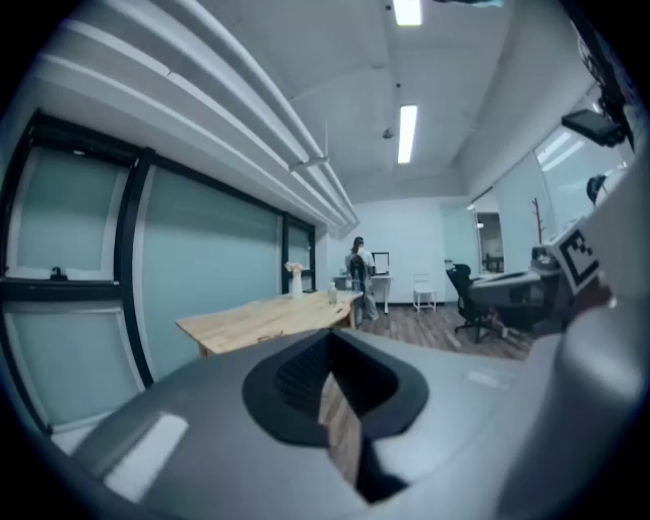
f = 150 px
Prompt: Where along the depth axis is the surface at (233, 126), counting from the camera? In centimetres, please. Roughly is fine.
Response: ~86 cm.

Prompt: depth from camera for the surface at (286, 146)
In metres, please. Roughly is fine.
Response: ~1.26 m.

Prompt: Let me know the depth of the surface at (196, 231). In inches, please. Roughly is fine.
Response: ~46 in.

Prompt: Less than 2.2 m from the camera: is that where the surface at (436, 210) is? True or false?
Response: False.

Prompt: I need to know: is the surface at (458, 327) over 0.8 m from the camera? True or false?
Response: True.

